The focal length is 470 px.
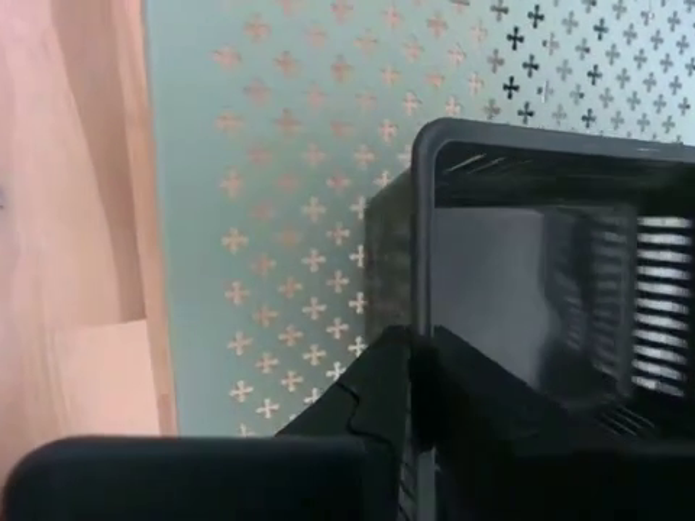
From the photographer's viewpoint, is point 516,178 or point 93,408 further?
point 93,408

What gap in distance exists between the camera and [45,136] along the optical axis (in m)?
0.24

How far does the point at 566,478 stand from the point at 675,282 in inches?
6.36

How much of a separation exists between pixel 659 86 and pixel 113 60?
255 mm

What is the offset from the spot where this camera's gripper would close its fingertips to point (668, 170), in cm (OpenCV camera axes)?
(7.4, -4.5, 2.0)

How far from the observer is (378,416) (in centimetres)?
6.4

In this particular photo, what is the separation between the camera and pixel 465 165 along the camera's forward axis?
4.65 inches

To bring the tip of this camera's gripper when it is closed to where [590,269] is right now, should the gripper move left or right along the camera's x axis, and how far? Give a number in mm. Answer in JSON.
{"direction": "right", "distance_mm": 78}

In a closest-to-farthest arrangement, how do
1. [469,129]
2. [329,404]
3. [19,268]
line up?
[329,404] < [469,129] < [19,268]

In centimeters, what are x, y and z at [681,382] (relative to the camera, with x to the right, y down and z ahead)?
(12.3, 4.5, 16.4)

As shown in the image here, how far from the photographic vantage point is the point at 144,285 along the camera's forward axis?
274 millimetres

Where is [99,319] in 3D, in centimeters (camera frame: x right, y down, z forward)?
(-13.8, 3.3, 26.9)

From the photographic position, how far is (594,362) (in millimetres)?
178

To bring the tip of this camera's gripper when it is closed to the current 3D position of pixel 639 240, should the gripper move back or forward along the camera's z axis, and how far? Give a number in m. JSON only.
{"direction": "forward", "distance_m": 0.072}

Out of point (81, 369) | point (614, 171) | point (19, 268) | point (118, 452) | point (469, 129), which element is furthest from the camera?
point (81, 369)

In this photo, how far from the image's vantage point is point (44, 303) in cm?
25.7

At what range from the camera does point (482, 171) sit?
0.407 ft

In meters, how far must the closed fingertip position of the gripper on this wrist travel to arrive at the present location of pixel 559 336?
0.10

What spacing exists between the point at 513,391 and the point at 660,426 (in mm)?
137

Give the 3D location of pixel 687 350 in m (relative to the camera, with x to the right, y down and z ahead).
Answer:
(0.125, 0.033, 0.163)

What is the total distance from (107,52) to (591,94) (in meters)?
0.23

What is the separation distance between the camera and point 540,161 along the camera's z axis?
0.12 m

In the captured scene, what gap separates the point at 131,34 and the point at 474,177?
20.5cm

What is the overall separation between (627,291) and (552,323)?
1.39 inches

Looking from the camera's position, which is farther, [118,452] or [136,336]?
[136,336]

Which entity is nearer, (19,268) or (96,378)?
(19,268)

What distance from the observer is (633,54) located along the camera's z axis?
17.6cm
